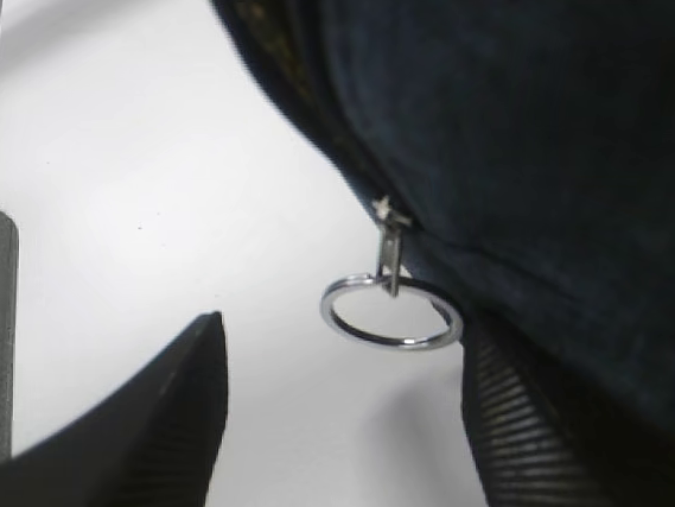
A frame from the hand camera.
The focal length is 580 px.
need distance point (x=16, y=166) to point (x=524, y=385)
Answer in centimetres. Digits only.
32.5
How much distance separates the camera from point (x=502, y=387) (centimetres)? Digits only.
9.6
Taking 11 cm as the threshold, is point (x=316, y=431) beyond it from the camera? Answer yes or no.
Yes
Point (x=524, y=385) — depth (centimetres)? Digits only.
8.8
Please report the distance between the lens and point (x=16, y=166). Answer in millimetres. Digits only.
330
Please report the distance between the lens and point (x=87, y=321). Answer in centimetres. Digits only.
24.7
